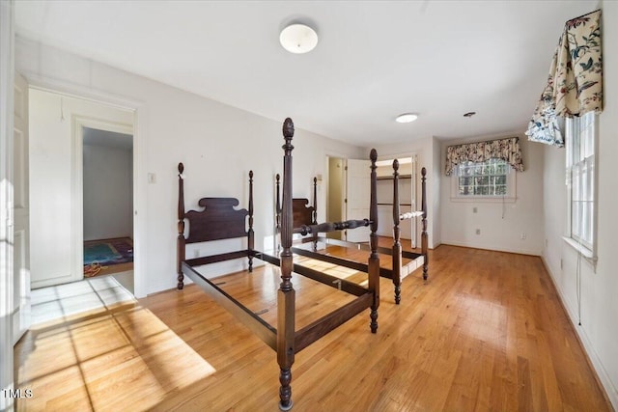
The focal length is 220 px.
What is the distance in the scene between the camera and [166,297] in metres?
2.41

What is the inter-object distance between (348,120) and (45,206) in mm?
4217

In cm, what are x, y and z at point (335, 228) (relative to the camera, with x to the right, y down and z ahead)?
(20, 17, 171)

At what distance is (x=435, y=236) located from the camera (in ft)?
15.8

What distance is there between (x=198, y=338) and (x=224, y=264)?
1.44 metres

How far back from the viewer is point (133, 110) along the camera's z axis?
7.80 ft

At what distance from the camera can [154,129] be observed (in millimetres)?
2496

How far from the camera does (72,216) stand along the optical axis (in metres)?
2.84

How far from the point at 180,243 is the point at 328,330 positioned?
6.75ft

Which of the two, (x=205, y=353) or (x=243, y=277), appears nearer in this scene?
(x=205, y=353)

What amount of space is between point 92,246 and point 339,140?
228 inches

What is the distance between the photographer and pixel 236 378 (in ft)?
4.38

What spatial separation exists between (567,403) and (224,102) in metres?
3.95

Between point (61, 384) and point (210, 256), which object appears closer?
point (61, 384)

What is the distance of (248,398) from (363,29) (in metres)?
2.54

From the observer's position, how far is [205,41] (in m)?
1.86

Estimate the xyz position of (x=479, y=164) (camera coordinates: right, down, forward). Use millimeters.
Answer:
(3562, -868, 4695)

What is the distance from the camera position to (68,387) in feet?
4.15

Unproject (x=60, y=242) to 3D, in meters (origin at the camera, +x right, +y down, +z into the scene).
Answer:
(-3.08, 0.45, 2.78)

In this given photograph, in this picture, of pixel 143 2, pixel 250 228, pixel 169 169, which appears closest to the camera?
pixel 143 2

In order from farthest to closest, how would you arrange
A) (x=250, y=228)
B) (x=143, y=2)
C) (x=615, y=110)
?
(x=250, y=228) > (x=143, y=2) > (x=615, y=110)

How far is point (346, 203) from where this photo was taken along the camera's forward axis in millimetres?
5070

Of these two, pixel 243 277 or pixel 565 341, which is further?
pixel 243 277
